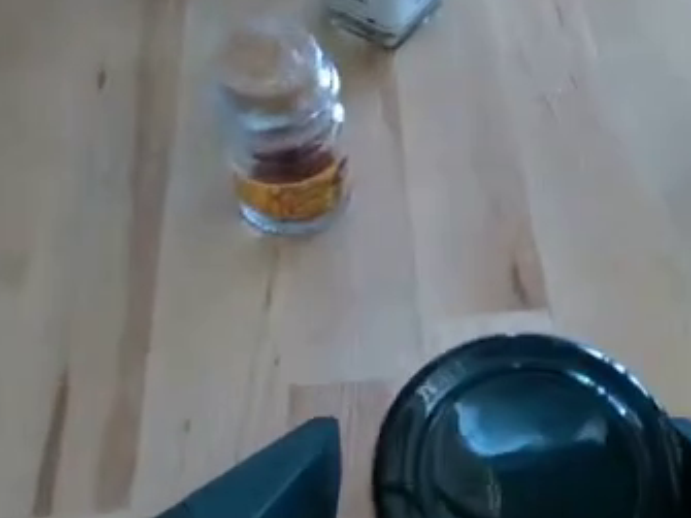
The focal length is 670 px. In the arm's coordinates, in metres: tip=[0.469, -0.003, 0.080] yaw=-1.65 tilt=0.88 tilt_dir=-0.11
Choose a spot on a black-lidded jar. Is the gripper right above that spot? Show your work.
Black-lidded jar: pixel (527, 452)
Going straight down, the gripper lands at: (508, 449)
Offset right in the image ≈ 0.001 m
Offset up in the image ≈ -0.008 m
Image right, in the arm's axes = (cos(yaw), sin(yaw)) = (cos(-1.65), sin(-1.65)) = (-0.079, -0.997)
Image up, in the arm's axes = (-sin(yaw), cos(yaw)) = (0.997, -0.079)
Move = offset right × image right + offset up × image up = 0.001 × (-0.079, -0.997) + (-0.008) × (0.997, -0.079) = (-0.008, 0.000) m
New position = tip + move = (0.469, -0.003) + (-0.008, 0.000) = (0.461, -0.003) m
Length of the move = √((-0.008)² + 0.000²) = 0.008 m
Lined up (within 0.02 m)? 0.008 < 0.02, so yes
